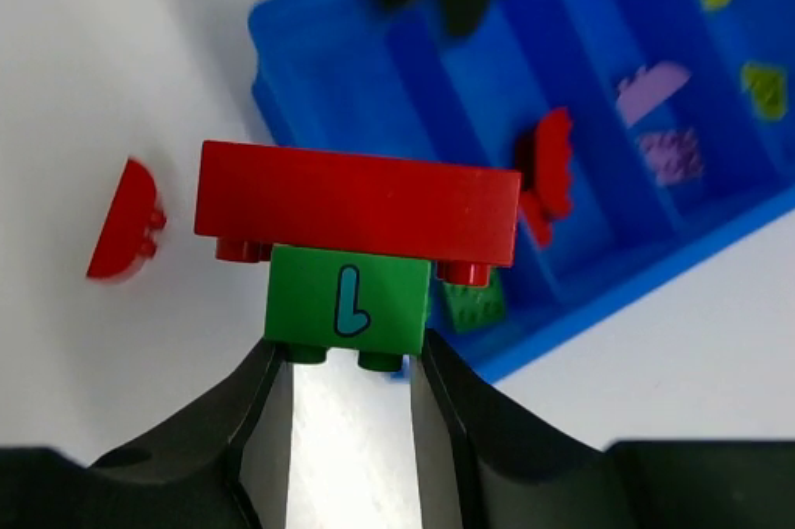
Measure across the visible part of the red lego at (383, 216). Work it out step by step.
Actual size ≈ 6.3 cm
Edge pixels: (198, 197), (516, 230)
Apparent size = √((516 - 198)² + (230 - 197)²) = 320 px
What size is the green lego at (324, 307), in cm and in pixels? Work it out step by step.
Actual size ≈ 3.1 cm
Edge pixels: (268, 302), (426, 318)
Apparent size = √((426 - 268)² + (318 - 302)²) = 159 px
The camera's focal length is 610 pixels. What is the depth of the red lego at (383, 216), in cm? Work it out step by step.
Distance = focal length × actual size / apparent size = 610 × 6.3 / 320 = 12.0 cm
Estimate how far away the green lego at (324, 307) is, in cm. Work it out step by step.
Distance = focal length × actual size / apparent size = 610 × 3.1 / 159 = 11.9 cm
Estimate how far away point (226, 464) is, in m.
0.076
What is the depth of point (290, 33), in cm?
29.0
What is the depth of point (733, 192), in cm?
38.3
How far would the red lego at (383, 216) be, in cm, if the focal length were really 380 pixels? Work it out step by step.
Distance = focal length × actual size / apparent size = 380 × 6.3 / 320 = 7.5 cm
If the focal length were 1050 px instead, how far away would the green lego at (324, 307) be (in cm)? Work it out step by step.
Distance = focal length × actual size / apparent size = 1050 × 3.1 / 159 = 20.5 cm
